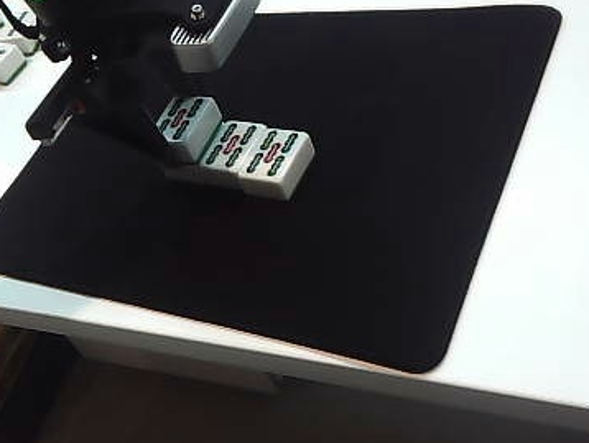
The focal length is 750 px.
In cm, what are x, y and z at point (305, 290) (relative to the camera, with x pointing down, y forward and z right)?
(4.0, 43.0, 0.6)

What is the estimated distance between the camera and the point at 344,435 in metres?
1.14

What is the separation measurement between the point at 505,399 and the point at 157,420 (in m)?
0.98

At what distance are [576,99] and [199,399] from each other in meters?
0.93

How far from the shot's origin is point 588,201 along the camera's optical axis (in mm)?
418

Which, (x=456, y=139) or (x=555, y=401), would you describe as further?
(x=456, y=139)

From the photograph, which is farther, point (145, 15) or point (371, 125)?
point (371, 125)

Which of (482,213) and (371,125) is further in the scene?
(371,125)

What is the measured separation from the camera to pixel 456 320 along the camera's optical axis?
1.283ft

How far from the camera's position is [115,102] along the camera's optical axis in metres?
0.44

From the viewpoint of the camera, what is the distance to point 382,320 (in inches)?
15.86

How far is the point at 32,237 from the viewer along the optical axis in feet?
1.74

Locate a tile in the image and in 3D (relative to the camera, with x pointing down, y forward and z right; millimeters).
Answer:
(186, 124), at (-63, 486, -70)

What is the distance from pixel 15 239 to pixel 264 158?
7.86 inches

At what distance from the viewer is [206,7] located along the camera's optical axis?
1.249 feet

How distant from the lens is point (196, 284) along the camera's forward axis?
0.46 m

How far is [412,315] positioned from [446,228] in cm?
6.0

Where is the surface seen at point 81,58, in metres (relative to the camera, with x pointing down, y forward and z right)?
(-0.094, 0.427, -0.123)
